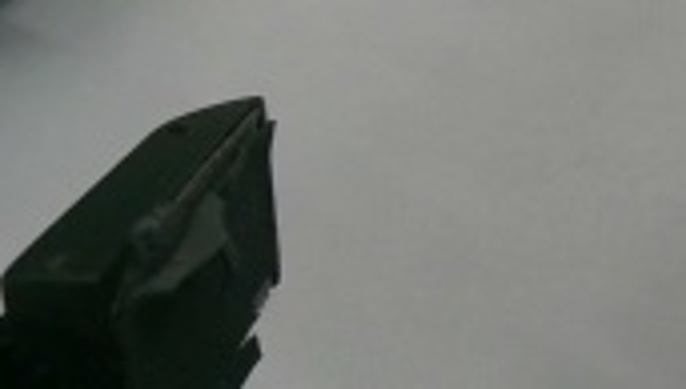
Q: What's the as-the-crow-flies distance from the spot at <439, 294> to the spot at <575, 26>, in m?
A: approx. 0.072m
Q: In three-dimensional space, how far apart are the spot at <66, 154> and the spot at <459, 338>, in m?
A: approx. 0.103m
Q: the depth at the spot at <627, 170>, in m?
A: approx. 0.177m
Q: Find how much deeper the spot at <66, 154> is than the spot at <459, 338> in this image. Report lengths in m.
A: approx. 0.045m
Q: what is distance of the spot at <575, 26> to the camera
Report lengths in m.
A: approx. 0.197m
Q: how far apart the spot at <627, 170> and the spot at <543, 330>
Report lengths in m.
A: approx. 0.039m
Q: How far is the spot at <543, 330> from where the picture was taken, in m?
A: approx. 0.167m
